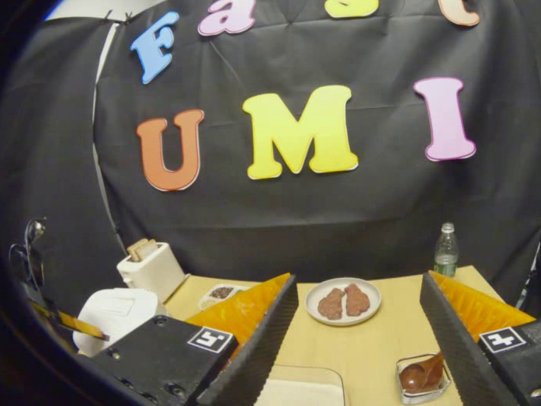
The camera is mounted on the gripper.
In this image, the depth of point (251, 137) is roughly 79.3 centimeters.
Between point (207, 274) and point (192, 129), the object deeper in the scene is point (207, 274).
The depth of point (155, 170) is 87.4 centimeters.
